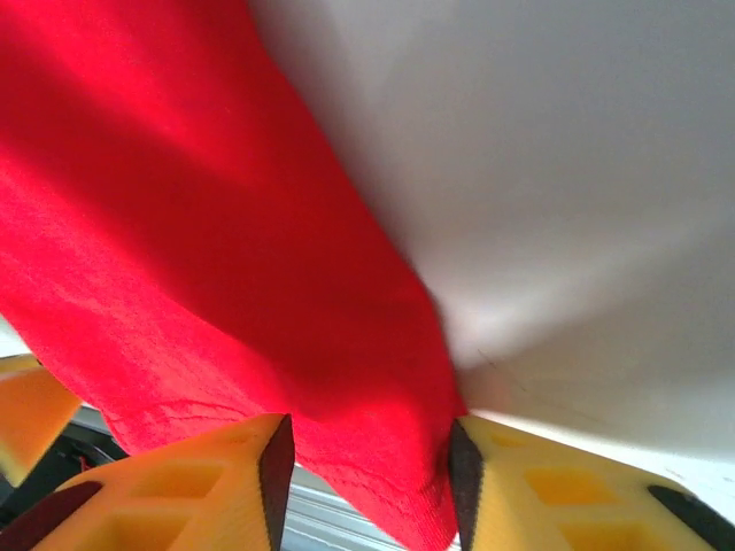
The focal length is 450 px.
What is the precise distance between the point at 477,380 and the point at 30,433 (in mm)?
156

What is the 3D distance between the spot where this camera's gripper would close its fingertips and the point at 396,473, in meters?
0.01

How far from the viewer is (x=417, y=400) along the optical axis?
0.09m

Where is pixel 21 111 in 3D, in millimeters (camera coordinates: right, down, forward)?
(-65, -31, 85)

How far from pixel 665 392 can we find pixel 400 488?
5.5 centimetres

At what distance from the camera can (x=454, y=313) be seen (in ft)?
0.26

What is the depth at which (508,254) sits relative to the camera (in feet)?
0.22

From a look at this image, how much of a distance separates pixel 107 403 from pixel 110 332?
0.129 feet

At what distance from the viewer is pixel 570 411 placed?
0.283 feet

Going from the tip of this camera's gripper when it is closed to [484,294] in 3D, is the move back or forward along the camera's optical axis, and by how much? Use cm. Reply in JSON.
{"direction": "back", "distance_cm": 2.0}

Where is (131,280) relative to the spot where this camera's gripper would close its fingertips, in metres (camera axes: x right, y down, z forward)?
(-0.054, -0.032, 0.008)

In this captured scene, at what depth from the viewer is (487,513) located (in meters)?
0.07

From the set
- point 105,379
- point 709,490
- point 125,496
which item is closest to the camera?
point 125,496

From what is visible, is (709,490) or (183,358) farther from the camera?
(183,358)

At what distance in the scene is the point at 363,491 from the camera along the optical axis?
0.11m

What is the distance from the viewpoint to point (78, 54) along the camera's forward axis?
7.1 centimetres

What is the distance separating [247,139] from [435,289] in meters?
0.04

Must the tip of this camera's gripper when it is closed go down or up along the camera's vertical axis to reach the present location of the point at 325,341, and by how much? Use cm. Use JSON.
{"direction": "up", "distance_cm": 2.1}

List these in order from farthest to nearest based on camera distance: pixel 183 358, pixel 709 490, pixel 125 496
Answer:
pixel 183 358, pixel 709 490, pixel 125 496

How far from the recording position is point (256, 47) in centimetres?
6.2

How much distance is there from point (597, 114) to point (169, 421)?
151mm

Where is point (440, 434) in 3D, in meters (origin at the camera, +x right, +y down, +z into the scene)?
(0.015, 0.032, 0.090)

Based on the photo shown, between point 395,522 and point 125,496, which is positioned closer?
point 125,496

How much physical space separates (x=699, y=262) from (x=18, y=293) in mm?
166

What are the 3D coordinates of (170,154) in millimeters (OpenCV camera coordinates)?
(-34, -21, 79)

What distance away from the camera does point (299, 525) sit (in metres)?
0.28

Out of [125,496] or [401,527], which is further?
[401,527]
